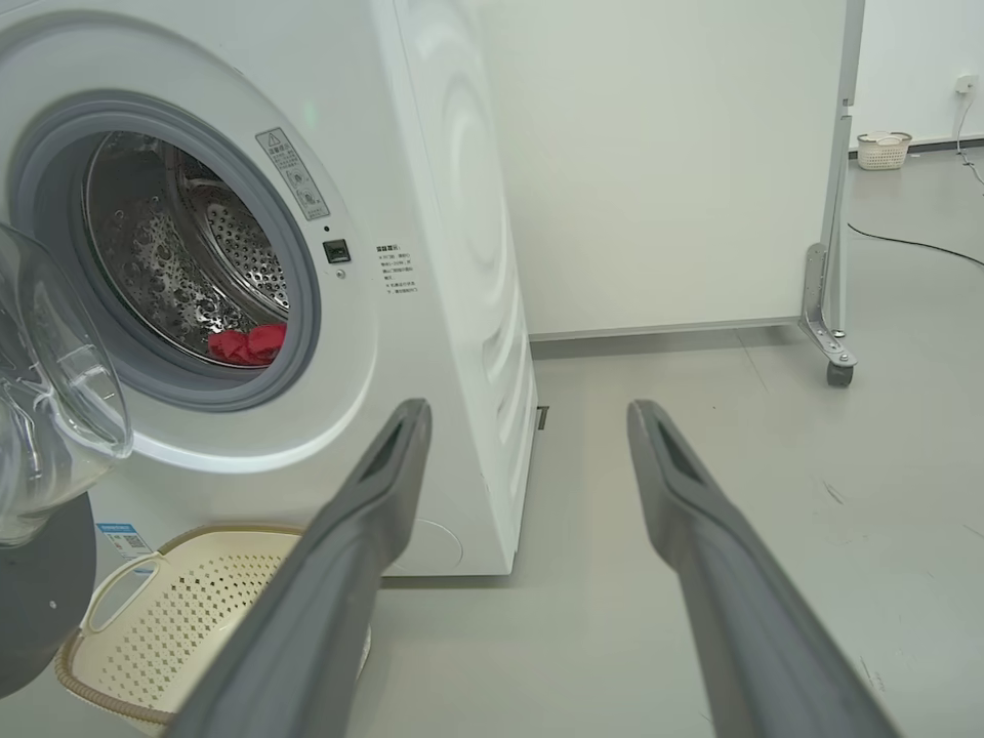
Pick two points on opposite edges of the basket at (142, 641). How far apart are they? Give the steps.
Real span ≈ 23.6 cm
Edge pixels: (97, 707), (224, 527)
Apparent span = √((224 − 97)² + (707 − 527)²) = 220 px
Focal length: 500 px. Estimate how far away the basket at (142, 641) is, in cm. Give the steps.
Distance = focal length × real span ÷ apparent span = 500 × 23.6 ÷ 220 = 53.6 cm
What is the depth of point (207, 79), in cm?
38.2
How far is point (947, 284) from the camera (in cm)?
121.8
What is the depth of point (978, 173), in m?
1.987
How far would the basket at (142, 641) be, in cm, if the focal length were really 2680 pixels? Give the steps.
Distance = focal length × real span ÷ apparent span = 2680 × 23.6 ÷ 220 = 287.5 cm
